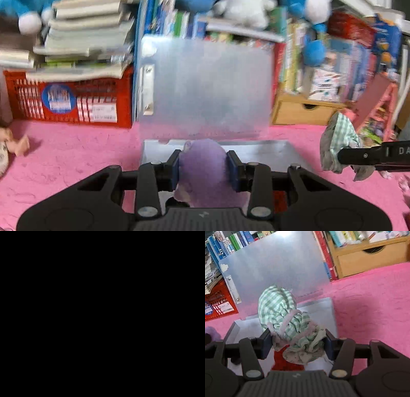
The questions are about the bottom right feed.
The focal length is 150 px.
**Need depth of the drawer near (372, 259) from the camera. (in millimetres)**
386

**I'd like the distance from the camera to pixel (307, 275). (in millimetres)**
417

**Does pixel (341, 312) appear closer to the camera than pixel (304, 284) in this picture?**
yes

**How far off is pixel (393, 236) from whoever took this picture? (in millimetres)**
336

**Kindly provide the distance between pixel (233, 234) and the drawer near (372, 259). (in millimetres)**
440

**Checking: how far is pixel (211, 264) from my camera right now? (in millimetres)**
398

